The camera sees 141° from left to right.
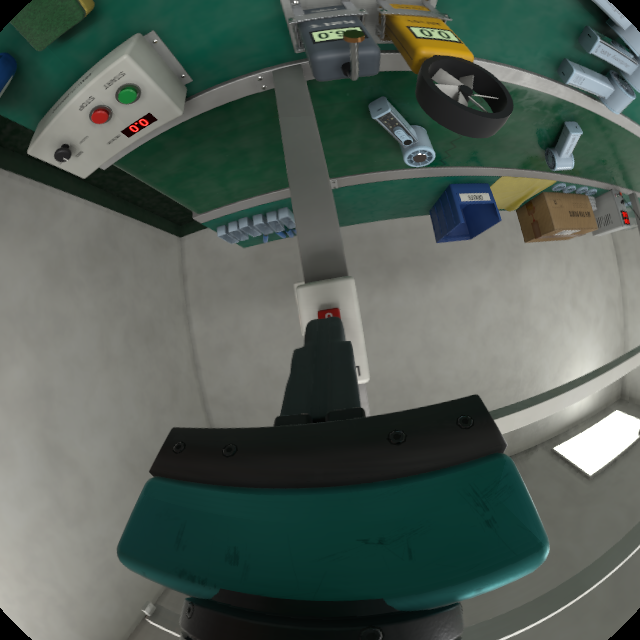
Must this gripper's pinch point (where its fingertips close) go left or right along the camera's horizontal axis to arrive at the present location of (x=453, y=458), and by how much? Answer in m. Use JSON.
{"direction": "right", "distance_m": 0.025}

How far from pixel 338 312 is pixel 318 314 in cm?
1.4

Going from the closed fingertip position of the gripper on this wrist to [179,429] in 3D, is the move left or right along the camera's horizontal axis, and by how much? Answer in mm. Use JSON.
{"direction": "left", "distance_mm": 49}

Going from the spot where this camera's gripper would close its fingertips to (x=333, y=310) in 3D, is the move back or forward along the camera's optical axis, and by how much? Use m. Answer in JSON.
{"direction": "forward", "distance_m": 0.026}

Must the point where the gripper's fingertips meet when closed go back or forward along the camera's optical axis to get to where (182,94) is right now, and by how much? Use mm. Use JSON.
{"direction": "forward", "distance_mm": 48}

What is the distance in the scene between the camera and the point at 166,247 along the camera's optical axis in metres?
1.895

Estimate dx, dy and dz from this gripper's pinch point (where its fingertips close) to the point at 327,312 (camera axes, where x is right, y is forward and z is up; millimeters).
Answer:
(1, 27, 16)

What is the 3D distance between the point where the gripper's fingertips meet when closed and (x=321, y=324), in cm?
1.6

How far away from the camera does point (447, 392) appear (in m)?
1.873

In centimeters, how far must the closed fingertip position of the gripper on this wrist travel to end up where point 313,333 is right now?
2.4

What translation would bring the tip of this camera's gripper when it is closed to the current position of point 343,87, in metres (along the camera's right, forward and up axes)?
(0.030, 0.116, 0.348)

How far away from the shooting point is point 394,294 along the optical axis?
190.6 centimetres

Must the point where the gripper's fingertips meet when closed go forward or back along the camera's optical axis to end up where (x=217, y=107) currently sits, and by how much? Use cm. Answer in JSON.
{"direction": "forward", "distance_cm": 11.2}

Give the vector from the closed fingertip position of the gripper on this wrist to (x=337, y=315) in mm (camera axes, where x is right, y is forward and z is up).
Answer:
(7, 25, 14)

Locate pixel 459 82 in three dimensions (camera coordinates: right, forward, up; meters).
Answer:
(0.114, 0.126, 0.195)

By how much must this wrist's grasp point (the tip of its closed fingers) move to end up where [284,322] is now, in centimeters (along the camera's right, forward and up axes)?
(-28.2, 185.9, -0.8)

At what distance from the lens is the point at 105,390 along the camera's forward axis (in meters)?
1.102

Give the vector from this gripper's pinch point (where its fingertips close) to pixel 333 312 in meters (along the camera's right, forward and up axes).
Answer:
(0.005, 0.026, 0.016)
